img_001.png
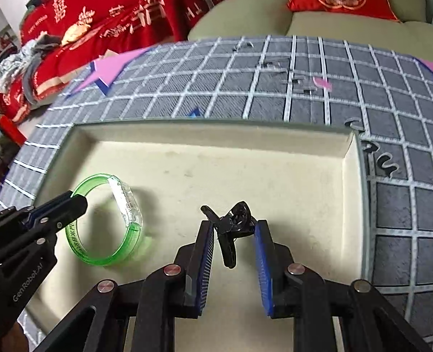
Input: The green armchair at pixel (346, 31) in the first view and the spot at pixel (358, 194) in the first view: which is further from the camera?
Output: the green armchair at pixel (346, 31) in the first view
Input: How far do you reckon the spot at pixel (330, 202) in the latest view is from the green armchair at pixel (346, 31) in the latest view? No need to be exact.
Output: 58 cm
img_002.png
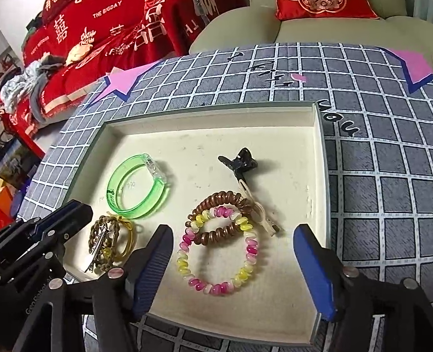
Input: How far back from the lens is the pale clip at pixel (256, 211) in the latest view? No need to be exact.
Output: 18 cm
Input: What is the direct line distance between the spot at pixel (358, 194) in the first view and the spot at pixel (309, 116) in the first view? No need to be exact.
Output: 10 cm
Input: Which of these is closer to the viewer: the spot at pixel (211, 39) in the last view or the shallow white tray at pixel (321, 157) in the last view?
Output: the shallow white tray at pixel (321, 157) in the last view
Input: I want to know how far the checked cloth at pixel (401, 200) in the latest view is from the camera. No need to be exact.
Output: 15 cm
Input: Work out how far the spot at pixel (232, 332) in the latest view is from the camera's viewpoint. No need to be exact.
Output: 14 cm
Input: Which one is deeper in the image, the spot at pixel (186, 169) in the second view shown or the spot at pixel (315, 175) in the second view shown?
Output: the spot at pixel (186, 169) in the second view shown
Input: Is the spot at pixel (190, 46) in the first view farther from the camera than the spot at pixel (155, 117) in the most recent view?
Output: yes
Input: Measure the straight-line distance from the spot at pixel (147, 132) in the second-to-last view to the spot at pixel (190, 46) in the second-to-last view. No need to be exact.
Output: 21 cm
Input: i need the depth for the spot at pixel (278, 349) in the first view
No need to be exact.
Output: 10 cm
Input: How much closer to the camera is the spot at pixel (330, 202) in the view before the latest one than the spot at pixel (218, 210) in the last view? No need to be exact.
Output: 3 cm
